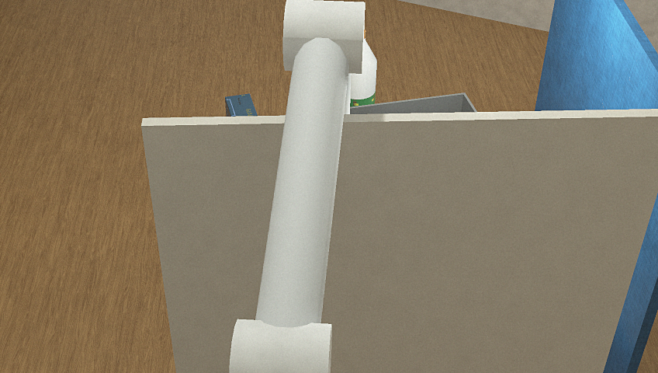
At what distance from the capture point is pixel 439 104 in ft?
7.022

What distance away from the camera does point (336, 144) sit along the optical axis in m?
1.198

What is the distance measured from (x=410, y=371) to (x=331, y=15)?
28.77 inches

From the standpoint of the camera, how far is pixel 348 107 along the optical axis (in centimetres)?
138.7

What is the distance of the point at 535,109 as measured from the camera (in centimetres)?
230.9

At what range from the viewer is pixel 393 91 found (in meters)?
4.155

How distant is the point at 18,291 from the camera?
123.96 inches

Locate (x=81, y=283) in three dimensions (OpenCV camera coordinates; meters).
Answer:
(-0.856, 0.335, 3.181)

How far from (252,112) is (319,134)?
912 mm

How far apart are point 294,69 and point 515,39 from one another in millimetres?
3465

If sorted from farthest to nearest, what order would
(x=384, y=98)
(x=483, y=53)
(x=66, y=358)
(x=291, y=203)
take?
(x=483, y=53)
(x=384, y=98)
(x=66, y=358)
(x=291, y=203)

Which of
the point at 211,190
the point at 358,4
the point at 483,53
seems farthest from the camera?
the point at 483,53

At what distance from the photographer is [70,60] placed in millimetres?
4331

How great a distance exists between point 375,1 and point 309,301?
12.843 ft

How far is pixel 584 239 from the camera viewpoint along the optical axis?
1.505 m

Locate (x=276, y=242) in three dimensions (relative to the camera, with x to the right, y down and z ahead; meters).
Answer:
(-0.064, 0.067, 1.114)

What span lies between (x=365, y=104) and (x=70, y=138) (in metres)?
2.049

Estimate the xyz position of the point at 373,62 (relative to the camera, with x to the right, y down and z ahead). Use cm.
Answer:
(10.3, -28.4, 210.9)

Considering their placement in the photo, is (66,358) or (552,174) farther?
(66,358)

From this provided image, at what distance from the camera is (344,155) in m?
1.372

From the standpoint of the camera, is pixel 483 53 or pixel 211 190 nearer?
pixel 211 190

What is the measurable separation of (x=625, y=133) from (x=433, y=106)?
0.800m
